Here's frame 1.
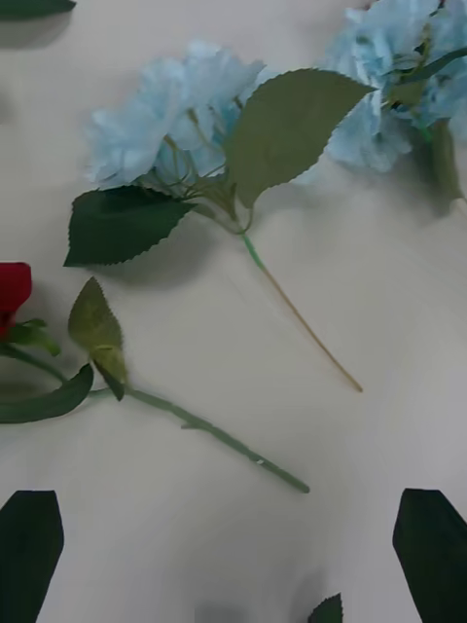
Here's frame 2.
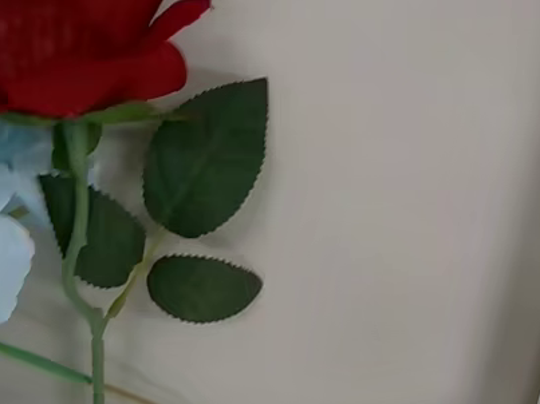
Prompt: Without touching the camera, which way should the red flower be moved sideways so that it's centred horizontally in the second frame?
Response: Right

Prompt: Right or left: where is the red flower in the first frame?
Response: Left

